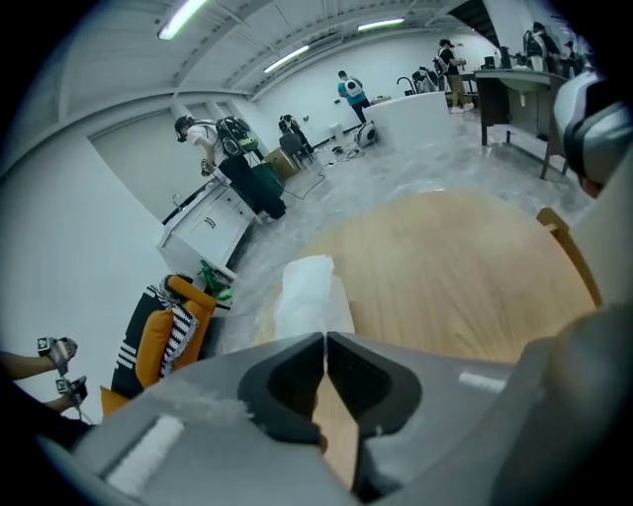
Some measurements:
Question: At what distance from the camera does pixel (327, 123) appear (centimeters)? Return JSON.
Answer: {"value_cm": 324.9}

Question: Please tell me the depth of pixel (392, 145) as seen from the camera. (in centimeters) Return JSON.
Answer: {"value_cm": 141.6}

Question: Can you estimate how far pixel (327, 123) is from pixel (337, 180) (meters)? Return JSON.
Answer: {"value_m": 3.323}

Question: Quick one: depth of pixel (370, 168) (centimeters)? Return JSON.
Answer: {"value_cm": 136.7}

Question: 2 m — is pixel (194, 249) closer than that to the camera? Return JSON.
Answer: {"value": true}

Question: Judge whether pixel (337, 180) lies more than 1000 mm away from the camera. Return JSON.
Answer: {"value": true}

